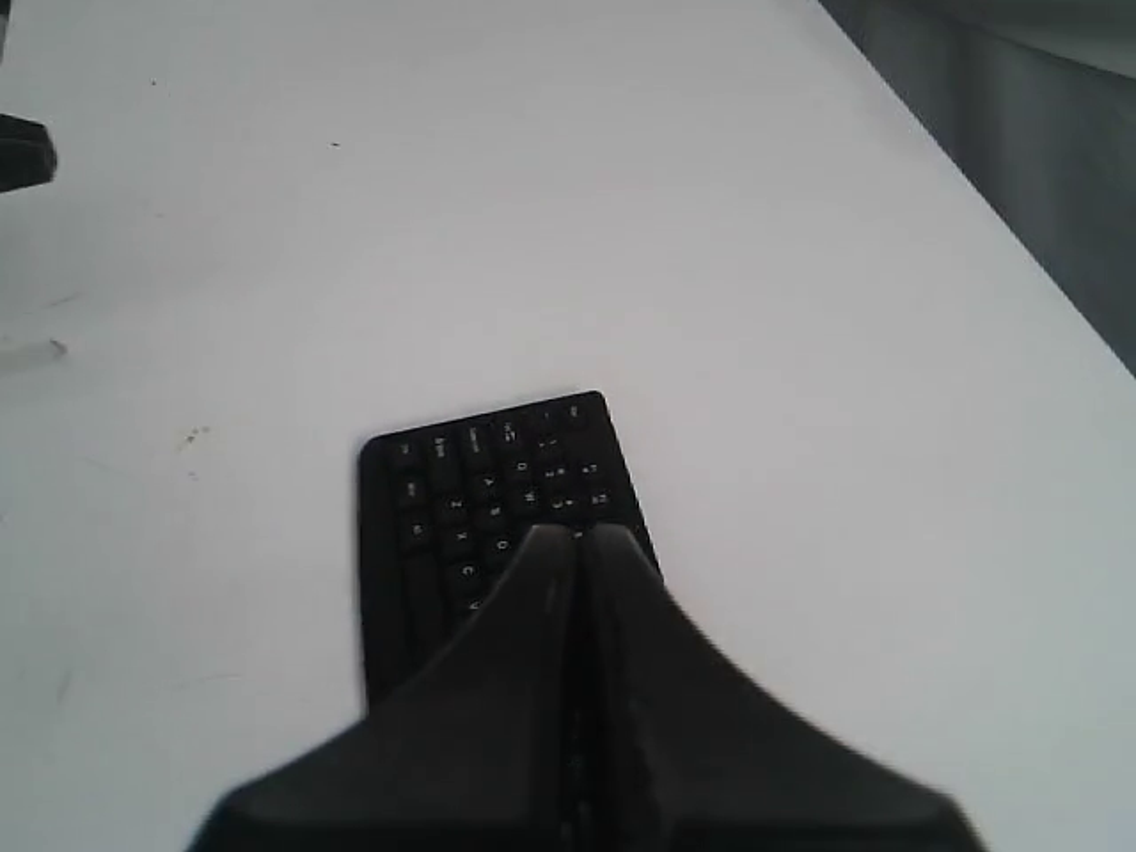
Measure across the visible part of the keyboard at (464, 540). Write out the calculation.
True size ~ 14.5 cm
Edges: (359, 574), (631, 487)
Apparent size = sqrt((631 - 359)**2 + (574 - 487)**2) = 286 px
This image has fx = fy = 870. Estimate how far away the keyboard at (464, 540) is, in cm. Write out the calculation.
Distance = focal length * true size / apparent size = 870 * 14.5 / 286 = 44.1 cm
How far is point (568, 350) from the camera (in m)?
0.54
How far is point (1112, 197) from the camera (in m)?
1.02
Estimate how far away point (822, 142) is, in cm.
66.6
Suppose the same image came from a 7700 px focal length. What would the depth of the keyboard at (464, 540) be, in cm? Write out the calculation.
Distance = focal length * true size / apparent size = 7700 * 14.5 / 286 = 390.4 cm
